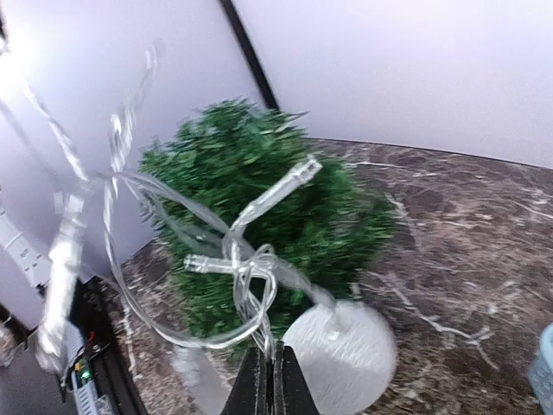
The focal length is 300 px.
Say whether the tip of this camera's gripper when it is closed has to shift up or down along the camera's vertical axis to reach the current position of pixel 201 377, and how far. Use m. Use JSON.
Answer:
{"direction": "down", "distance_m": 0.176}

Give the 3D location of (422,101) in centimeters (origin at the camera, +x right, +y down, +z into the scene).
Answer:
(33.0, -22.7, 54.6)

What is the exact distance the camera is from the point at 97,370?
16.16 inches

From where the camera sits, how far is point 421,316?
0.997ft

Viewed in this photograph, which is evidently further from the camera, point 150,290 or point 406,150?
point 406,150

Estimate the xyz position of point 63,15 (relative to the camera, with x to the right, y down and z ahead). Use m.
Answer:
(-0.503, -0.473, 0.497)

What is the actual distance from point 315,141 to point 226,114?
66.0 centimetres

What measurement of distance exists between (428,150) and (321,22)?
38.2cm

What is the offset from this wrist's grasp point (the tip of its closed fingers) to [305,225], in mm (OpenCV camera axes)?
(23, -41, 90)

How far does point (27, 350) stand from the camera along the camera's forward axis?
1.719 feet

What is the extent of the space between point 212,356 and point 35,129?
635 mm

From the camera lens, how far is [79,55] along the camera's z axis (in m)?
0.557

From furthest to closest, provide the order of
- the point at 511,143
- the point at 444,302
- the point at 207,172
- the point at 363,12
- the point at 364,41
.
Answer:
the point at 364,41 > the point at 363,12 > the point at 511,143 > the point at 444,302 > the point at 207,172

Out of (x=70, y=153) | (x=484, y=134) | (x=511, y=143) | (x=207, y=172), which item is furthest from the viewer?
(x=70, y=153)

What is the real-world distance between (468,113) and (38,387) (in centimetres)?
104.6

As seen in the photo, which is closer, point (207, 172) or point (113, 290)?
point (207, 172)

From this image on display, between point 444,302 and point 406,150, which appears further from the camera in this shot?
point 406,150

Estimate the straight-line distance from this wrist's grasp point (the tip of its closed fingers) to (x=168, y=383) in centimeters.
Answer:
35.8

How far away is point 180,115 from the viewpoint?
0.761 meters

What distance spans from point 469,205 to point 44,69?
923 mm

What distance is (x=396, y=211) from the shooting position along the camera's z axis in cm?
46.9

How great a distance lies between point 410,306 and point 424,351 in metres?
0.065

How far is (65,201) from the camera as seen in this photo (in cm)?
61.4

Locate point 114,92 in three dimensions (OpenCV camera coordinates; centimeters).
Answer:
(-38.7, -29.1, 63.7)

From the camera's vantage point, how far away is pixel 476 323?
0.854ft

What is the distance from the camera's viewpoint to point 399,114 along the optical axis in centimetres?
61.2

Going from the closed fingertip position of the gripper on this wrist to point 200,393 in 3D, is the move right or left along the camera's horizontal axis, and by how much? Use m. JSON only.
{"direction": "left", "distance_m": 0.088}
